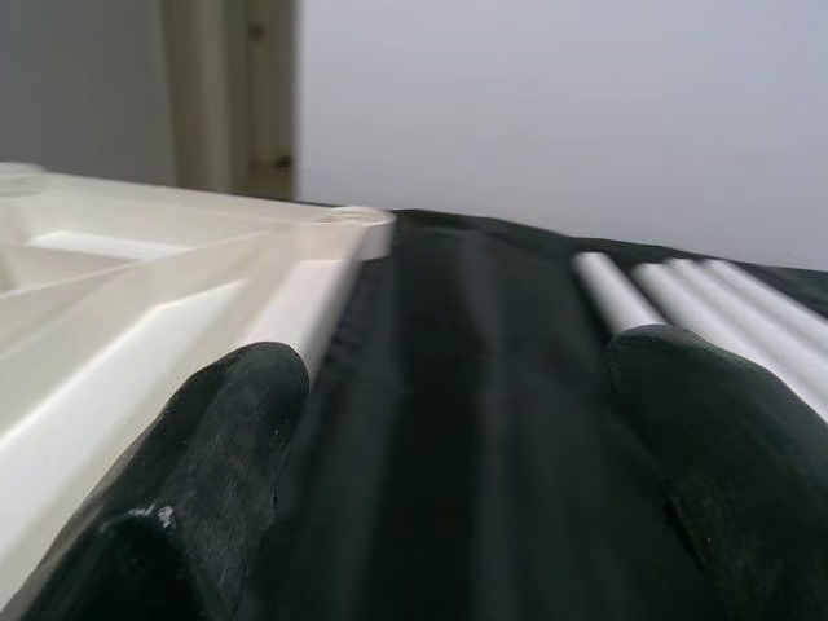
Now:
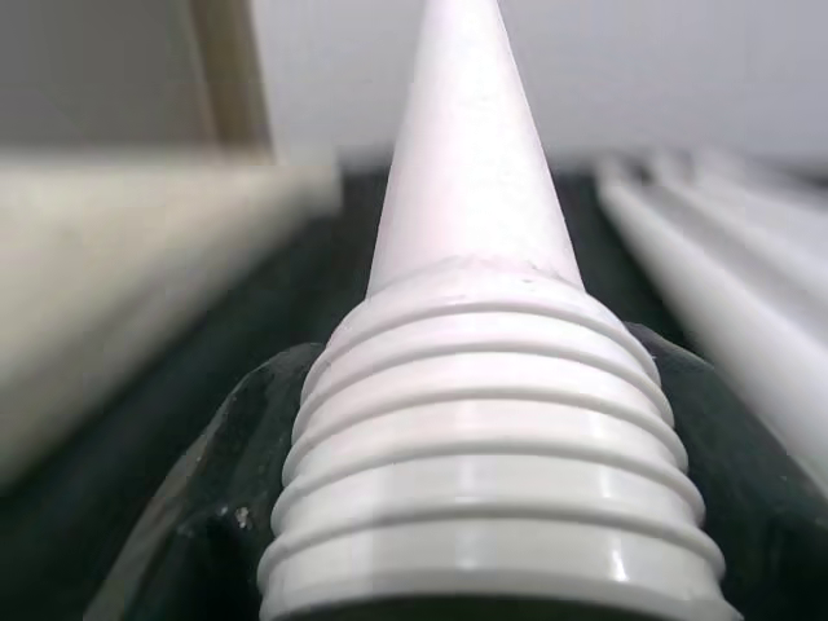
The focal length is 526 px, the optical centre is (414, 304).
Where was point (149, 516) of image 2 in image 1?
on the gripper
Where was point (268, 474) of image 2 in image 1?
on the gripper
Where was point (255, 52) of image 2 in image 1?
[309, 132]
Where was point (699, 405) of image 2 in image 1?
on the gripper
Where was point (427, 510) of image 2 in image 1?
out of view
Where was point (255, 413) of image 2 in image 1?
on the gripper
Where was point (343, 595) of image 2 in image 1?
out of view
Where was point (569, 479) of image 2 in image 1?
out of view
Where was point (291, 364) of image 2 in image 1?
on the gripper
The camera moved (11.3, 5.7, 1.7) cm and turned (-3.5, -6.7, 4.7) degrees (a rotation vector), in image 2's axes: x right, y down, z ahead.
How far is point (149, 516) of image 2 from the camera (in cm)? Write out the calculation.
Same point in image 1: it moves with the camera, so can't triangulate
Depth ≈ 5.8 cm
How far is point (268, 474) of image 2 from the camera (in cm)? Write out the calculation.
Same point in image 1: it moves with the camera, so can't triangulate
Depth ≈ 6.1 cm
